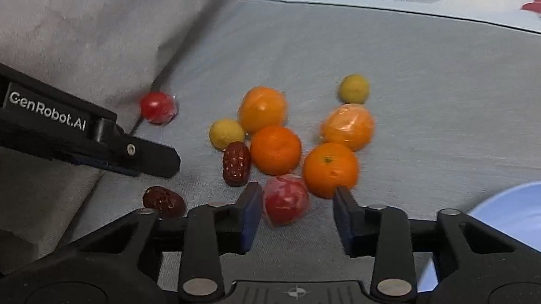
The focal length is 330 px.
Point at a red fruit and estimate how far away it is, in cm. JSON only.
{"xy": [287, 203], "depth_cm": 19.9}
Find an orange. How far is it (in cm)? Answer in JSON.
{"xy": [331, 166], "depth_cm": 20.9}
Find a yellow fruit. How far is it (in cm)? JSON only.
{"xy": [226, 130], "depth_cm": 25.1}
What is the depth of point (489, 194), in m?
0.197
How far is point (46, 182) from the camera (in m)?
0.199
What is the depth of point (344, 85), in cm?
28.0
